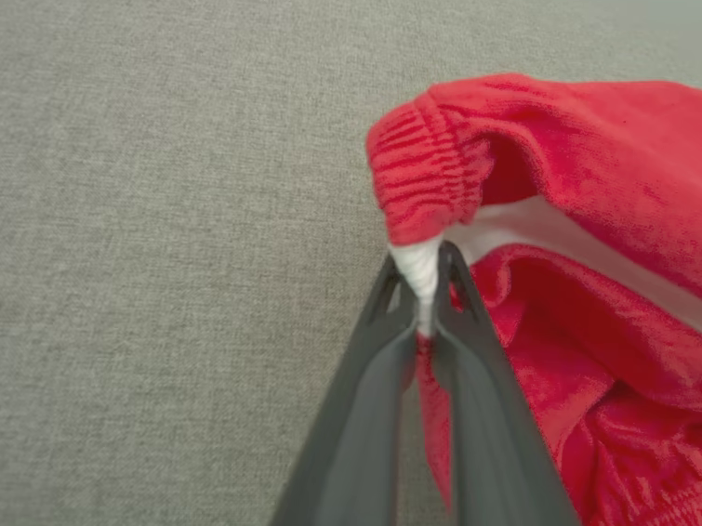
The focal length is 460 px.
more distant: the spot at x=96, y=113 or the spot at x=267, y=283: spot at x=96, y=113
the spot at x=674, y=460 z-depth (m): 0.123
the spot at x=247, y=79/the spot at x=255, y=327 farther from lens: spot at x=247, y=79
